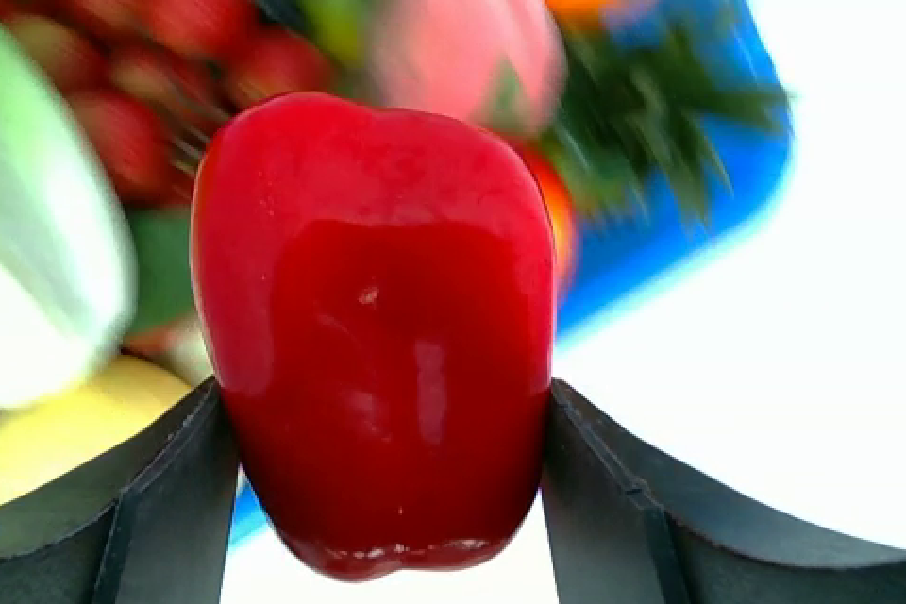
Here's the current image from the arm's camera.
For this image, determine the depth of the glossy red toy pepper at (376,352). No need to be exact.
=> around 11 centimeters
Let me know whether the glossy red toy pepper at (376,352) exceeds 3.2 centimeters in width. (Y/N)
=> Y
